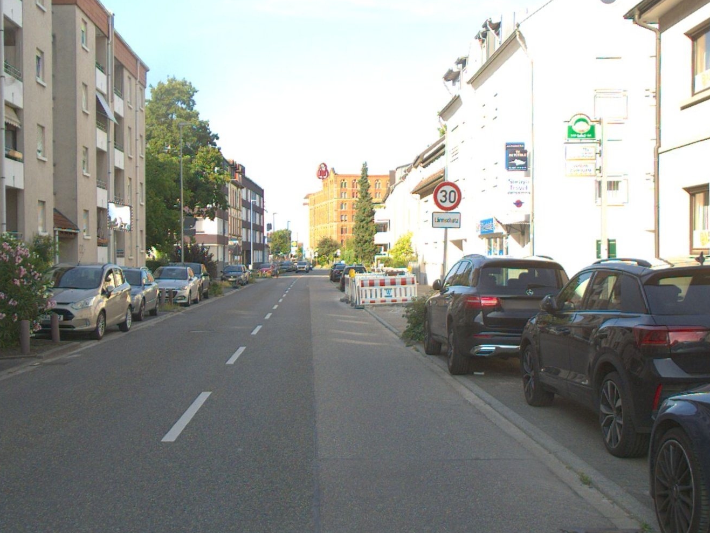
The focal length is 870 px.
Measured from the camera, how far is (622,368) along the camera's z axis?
7196mm

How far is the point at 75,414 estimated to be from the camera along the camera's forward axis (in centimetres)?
893

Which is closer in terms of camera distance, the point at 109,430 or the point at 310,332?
the point at 109,430

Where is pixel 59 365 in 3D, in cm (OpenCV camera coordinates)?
(-466, 149, 1356)

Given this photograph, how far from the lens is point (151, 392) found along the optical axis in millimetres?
10430

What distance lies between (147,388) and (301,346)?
568cm

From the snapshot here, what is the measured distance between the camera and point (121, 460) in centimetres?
680

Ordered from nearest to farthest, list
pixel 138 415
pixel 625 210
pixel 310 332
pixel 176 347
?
pixel 138 415 < pixel 176 347 < pixel 310 332 < pixel 625 210

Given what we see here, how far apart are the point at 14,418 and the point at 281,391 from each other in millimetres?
3027

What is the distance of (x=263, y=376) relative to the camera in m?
11.8

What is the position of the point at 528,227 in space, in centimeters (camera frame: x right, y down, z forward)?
(622, -134, 3150)

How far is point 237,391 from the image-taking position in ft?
33.8

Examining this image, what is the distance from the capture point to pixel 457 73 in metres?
46.0

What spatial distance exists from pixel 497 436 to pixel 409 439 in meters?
0.85

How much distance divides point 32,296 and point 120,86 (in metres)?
34.7

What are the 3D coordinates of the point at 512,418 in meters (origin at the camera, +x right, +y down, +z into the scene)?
(1.60, 1.47, 8.91)

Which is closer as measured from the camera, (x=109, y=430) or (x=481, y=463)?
(x=481, y=463)

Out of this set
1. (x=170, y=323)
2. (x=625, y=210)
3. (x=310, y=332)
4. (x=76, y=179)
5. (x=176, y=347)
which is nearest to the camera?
(x=176, y=347)

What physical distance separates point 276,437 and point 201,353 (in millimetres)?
7668

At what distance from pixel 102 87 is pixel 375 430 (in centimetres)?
3864

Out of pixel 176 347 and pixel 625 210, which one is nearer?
pixel 176 347

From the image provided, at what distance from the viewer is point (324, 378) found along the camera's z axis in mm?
11653

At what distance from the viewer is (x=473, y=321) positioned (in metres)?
11.9
